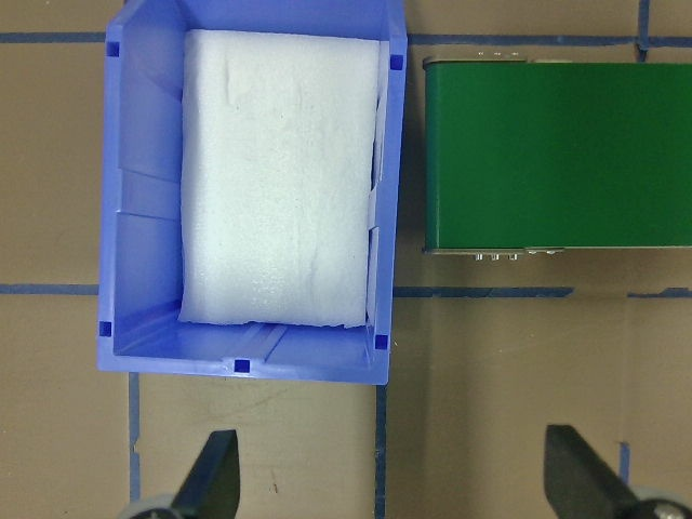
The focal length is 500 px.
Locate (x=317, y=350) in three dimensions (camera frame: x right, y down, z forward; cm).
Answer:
(-2.4, 6.9, 38.6)

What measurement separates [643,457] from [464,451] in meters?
0.18

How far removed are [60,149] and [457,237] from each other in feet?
1.24

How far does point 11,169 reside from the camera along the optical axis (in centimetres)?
47.4

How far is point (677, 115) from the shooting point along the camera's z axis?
1.327 ft

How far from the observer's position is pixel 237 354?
1.166 feet

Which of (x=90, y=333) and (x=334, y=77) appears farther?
(x=90, y=333)

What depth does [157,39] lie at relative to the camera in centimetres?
39.1

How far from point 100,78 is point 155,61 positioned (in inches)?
4.61

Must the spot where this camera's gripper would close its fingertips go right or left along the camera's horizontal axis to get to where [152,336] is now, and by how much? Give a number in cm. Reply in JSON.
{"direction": "left", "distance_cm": 16.7}

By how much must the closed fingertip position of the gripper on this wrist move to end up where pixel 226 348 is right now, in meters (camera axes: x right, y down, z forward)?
(-0.105, 0.008, 0.217)

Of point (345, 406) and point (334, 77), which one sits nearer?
point (334, 77)

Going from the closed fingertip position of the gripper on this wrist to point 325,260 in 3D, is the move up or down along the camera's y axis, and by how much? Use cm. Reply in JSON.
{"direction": "up", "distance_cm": 5.9}

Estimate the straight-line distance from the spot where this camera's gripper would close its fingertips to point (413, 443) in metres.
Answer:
0.35

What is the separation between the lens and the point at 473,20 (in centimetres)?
46.8

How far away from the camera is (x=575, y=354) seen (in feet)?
1.59

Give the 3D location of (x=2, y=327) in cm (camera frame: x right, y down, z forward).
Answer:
(-33.4, 6.3, 48.1)

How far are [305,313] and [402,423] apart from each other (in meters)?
0.15

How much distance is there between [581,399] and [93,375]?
1.553 feet

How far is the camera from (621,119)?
40.4cm

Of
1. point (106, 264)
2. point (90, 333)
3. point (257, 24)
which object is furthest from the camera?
point (90, 333)

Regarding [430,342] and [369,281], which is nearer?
[369,281]

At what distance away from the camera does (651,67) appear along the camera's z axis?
0.40m

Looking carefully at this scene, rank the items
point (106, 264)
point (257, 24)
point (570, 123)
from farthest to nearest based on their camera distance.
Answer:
point (257, 24) → point (570, 123) → point (106, 264)

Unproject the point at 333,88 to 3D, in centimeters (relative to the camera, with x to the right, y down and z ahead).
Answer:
(-1.4, -15.3, 44.1)

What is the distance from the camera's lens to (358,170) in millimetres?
443

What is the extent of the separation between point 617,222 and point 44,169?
51.4 centimetres
